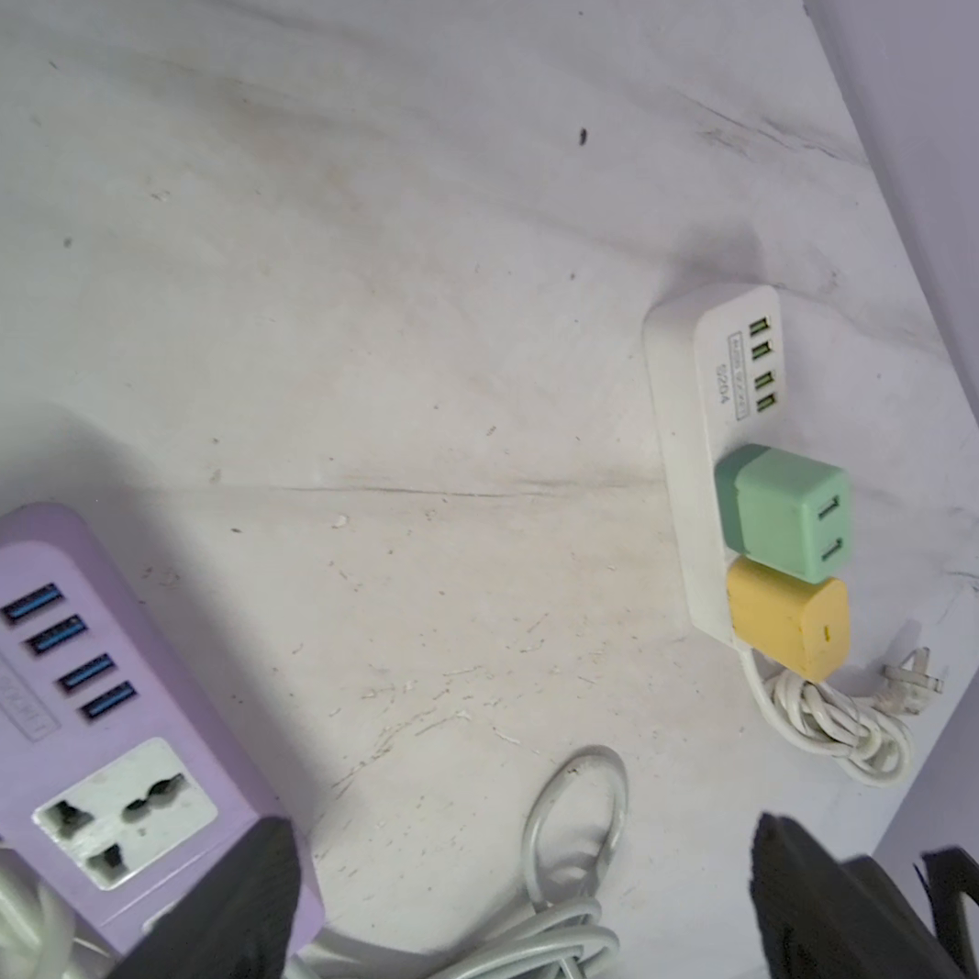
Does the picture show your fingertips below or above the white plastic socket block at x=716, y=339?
below

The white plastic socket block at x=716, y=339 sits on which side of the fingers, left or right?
right

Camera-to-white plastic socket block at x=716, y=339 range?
255 mm

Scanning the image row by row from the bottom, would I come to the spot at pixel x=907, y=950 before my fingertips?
yes

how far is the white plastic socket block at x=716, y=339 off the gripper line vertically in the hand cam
up: 29 mm

